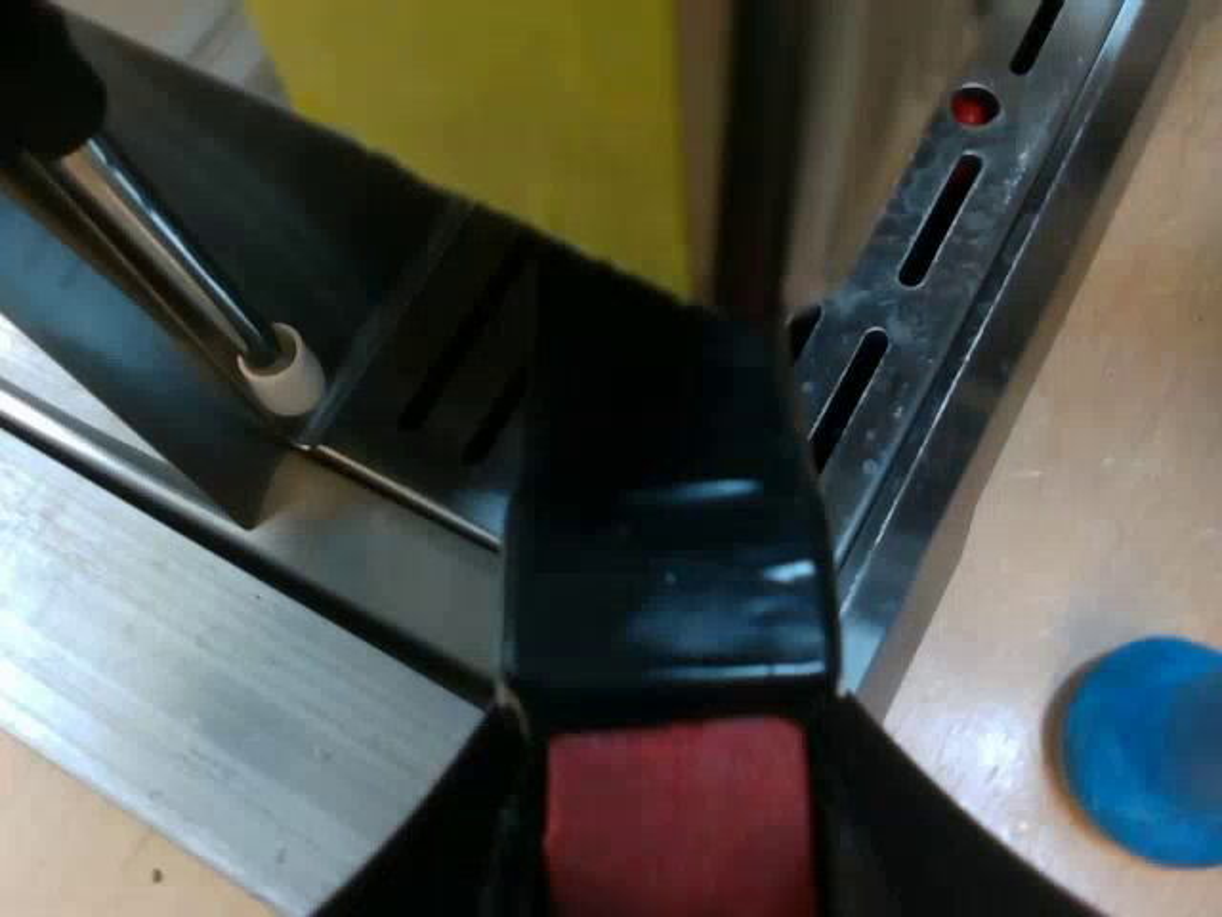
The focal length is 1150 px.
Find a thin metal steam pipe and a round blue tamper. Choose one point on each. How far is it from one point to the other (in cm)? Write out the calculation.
Thin metal steam pipe: pixel (170, 258), depth ≈ 18.0 cm
Round blue tamper: pixel (1144, 749), depth ≈ 25.1 cm
Gap across the image ≈ 20.3 cm
Depth gap = 25.1 − 18.0 = 7.1 cm
Total distance = √(gap across the image² + depth gap²) = √(20.3² + 7.1²) = 21.5 cm
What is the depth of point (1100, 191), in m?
0.26
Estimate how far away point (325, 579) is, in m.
0.24
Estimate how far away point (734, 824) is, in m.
0.08
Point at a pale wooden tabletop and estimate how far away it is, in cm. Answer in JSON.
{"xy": [1068, 535], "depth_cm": 28.8}
